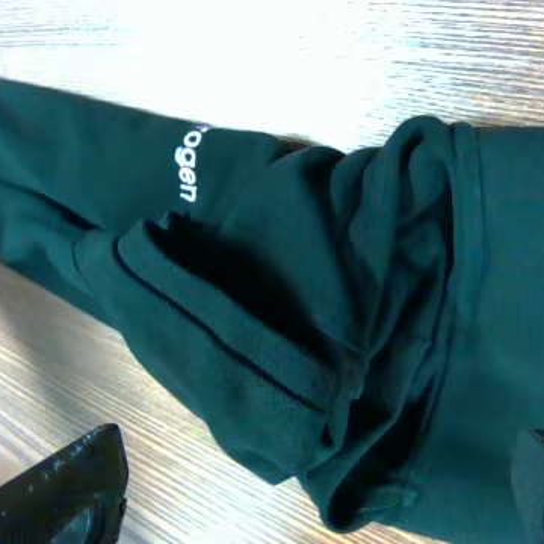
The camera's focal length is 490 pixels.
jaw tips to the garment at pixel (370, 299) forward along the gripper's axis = 8.2 cm
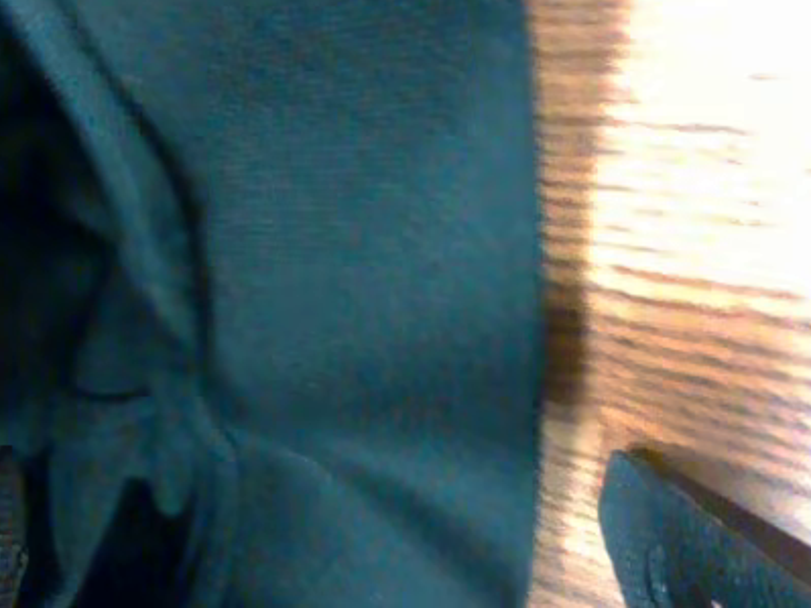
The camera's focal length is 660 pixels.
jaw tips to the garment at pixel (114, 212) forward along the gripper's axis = 2.9 cm
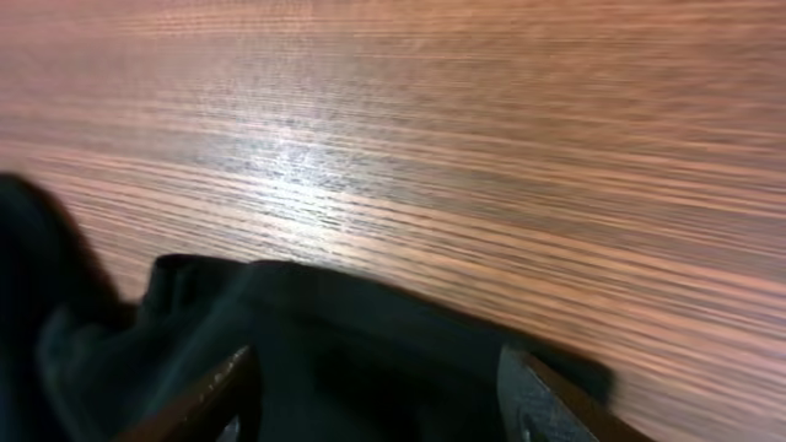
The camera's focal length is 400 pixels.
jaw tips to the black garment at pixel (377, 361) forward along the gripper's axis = 1.7 cm
